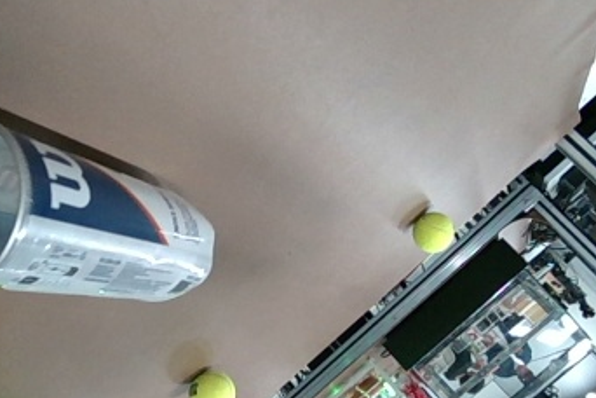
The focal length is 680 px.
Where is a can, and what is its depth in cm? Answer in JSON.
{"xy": [42, 213], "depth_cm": 29.9}
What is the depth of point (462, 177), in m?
1.099
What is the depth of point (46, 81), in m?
0.324
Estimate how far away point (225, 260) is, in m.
0.681
